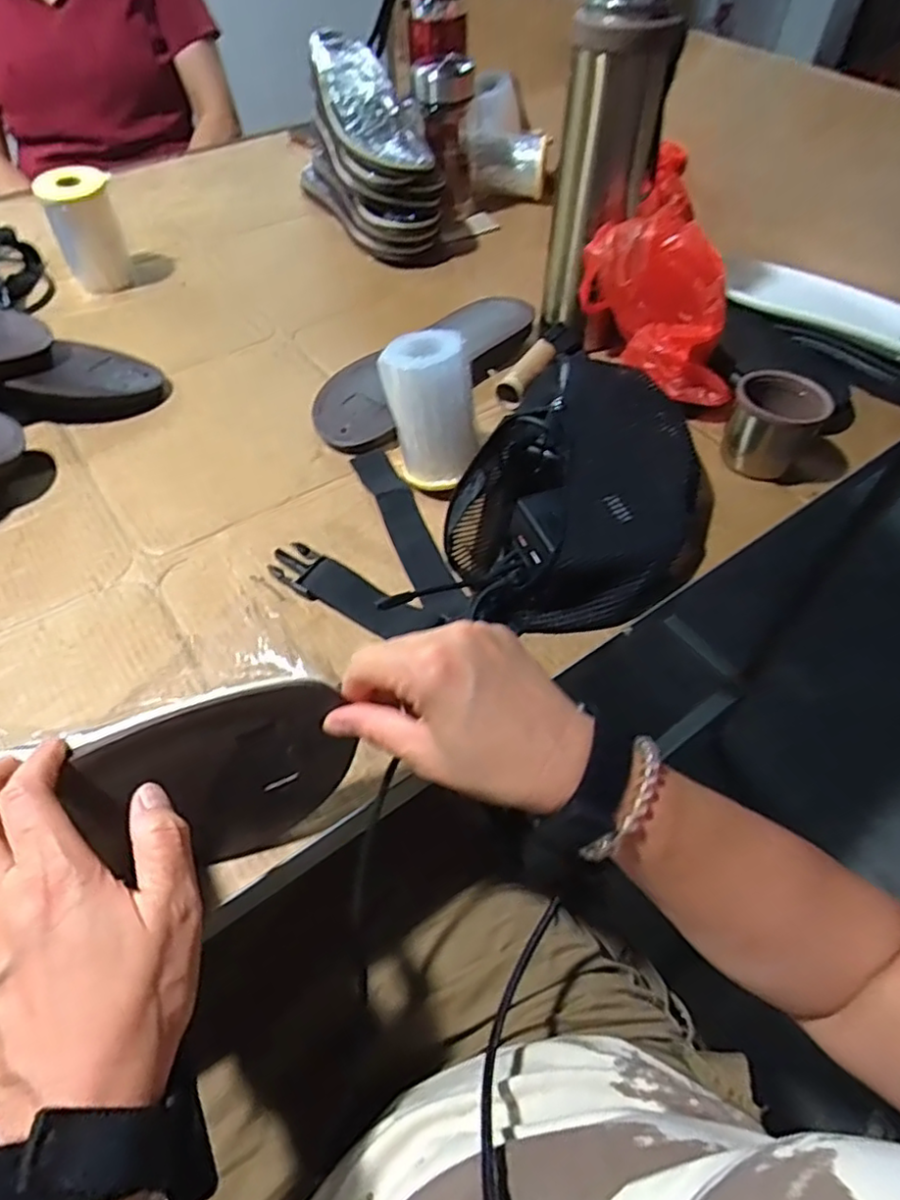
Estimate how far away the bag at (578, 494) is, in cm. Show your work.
Edge pixels: (576, 354), (576, 633)
True size ≈ 21.3 cm
Size in pixels = 633 - 354 = 279 px
Focal length ≈ 660 px
Depth = focal length * true size / size in pixels = 660 * 21.3 / 279 = 50.4 cm
